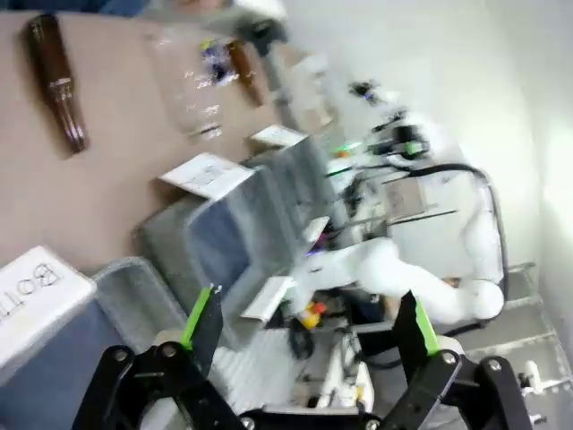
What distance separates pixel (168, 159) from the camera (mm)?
523 mm.

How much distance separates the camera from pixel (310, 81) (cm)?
200.1 cm.

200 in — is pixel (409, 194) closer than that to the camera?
Yes.

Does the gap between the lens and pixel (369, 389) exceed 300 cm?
No.

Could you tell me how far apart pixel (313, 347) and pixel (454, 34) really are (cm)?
296.8 cm.

